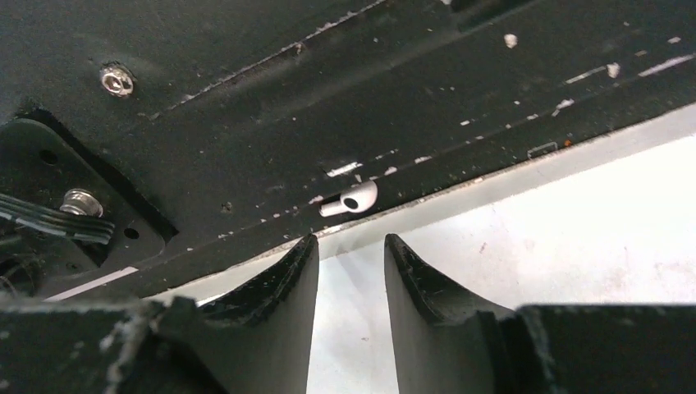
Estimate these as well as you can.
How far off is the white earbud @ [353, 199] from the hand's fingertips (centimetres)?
2.0 cm
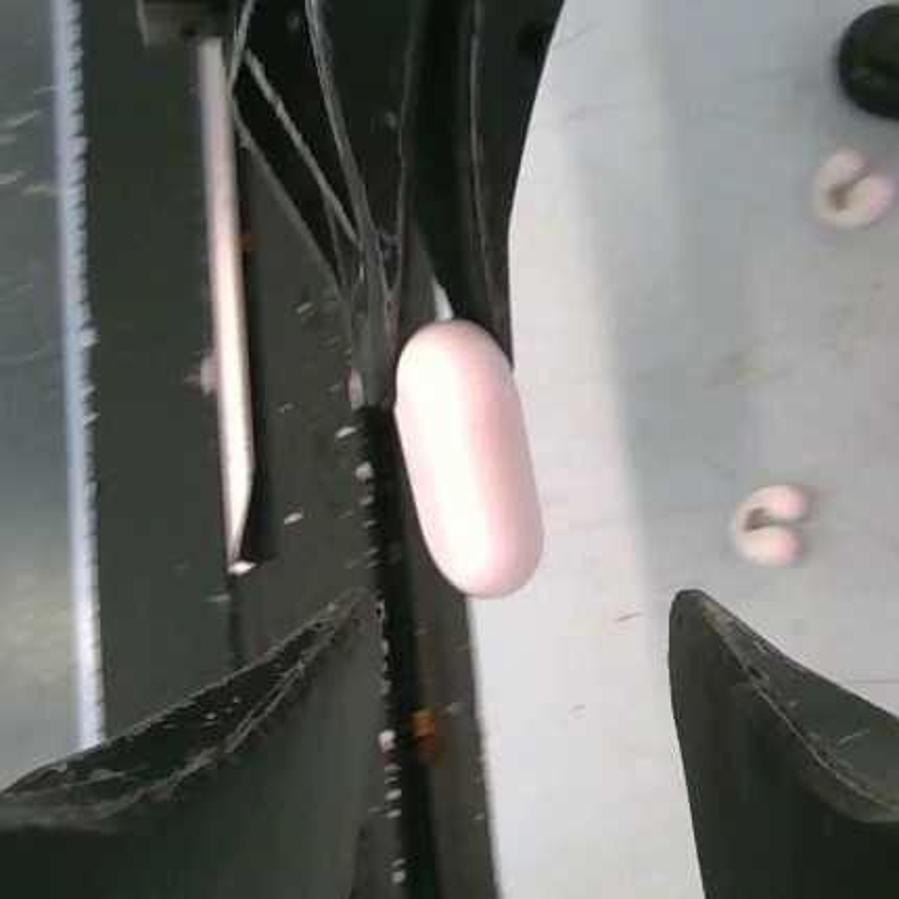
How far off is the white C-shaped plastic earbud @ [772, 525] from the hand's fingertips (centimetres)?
17.7 cm
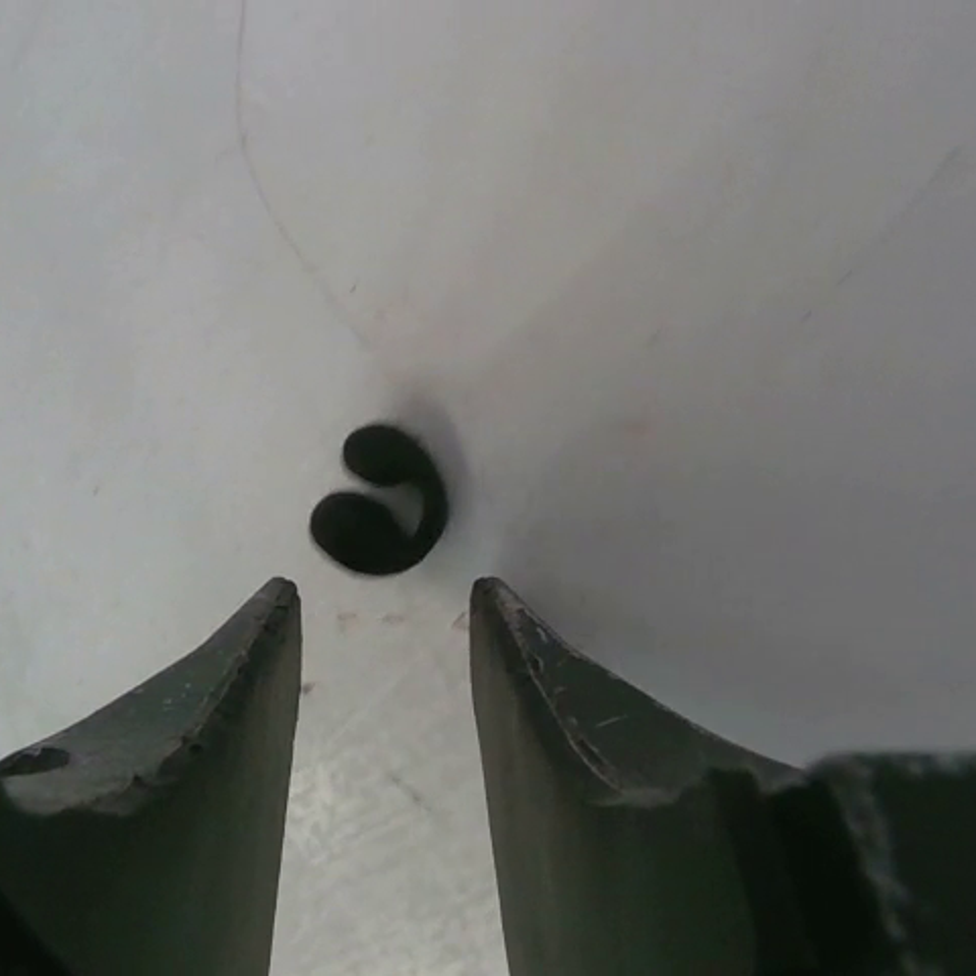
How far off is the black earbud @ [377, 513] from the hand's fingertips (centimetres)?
1.8 cm
